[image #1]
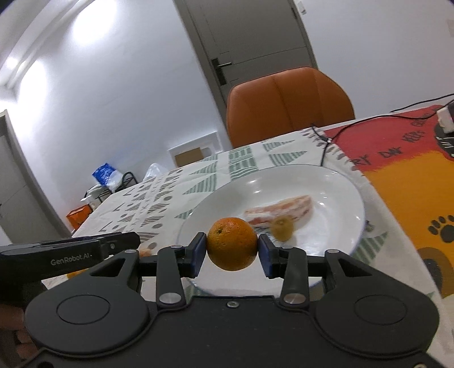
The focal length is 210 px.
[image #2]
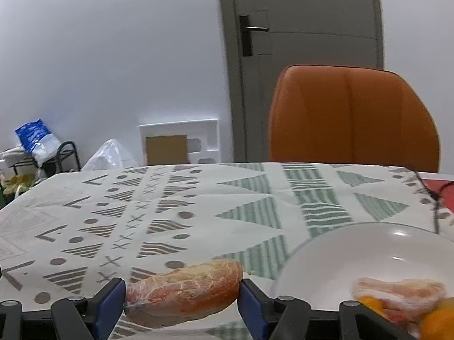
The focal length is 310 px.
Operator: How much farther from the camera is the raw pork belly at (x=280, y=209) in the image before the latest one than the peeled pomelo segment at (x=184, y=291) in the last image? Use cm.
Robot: 11.2 centimetres
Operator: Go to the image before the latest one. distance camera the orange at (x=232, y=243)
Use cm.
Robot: 12.1 centimetres
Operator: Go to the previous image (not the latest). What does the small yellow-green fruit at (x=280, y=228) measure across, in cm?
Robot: 2.7 centimetres
